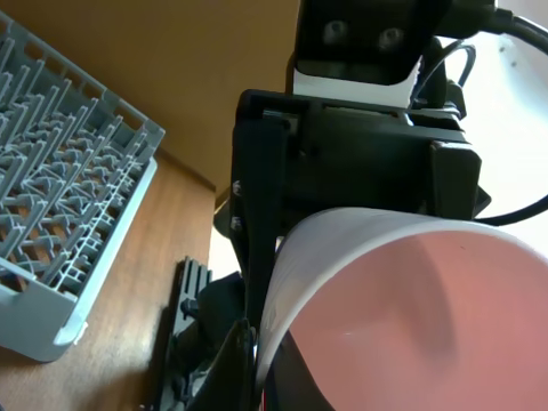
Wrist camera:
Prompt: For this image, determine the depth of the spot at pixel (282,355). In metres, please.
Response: 0.071 metres

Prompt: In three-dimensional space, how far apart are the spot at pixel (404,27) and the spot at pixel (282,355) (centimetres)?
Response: 11.7 centimetres

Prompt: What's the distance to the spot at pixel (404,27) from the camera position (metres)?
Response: 0.130 metres

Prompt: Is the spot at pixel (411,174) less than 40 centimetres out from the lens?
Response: yes

